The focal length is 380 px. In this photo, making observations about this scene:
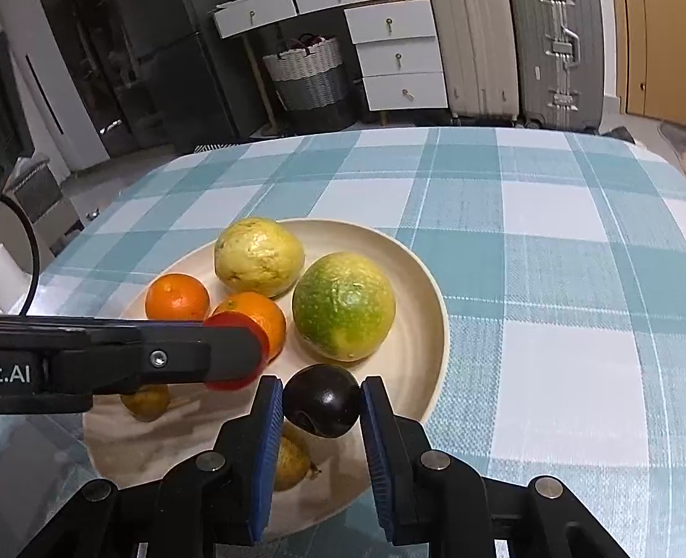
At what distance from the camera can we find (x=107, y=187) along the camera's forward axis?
2059 mm

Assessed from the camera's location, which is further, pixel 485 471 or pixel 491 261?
pixel 491 261

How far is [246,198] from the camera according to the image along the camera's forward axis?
354 millimetres

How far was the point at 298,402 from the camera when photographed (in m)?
0.116

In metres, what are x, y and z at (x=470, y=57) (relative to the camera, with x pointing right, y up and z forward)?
(0.493, 0.844, 1.209)

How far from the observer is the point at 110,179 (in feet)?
7.120

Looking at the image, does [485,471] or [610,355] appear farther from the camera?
[610,355]

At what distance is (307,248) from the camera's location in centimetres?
24.1

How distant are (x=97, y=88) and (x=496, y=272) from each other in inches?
110.29

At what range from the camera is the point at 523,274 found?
20.6 cm

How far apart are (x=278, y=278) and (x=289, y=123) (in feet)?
5.691

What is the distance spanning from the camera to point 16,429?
19.0 centimetres

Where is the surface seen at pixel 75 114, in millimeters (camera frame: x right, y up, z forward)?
(-2005, 1291, 2153)

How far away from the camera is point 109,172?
90.35 inches

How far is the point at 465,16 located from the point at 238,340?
1.467 metres

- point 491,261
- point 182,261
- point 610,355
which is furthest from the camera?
point 182,261

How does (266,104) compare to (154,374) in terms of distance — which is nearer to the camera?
(154,374)

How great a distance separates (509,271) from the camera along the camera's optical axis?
211mm

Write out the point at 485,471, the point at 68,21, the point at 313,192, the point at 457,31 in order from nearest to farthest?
the point at 485,471, the point at 313,192, the point at 457,31, the point at 68,21

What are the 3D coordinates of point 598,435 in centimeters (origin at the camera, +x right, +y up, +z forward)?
(11.2, -6.6, 12.7)

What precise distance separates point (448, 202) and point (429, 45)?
4.309 feet

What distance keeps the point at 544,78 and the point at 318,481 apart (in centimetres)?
150.8

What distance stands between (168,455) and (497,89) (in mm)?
1540
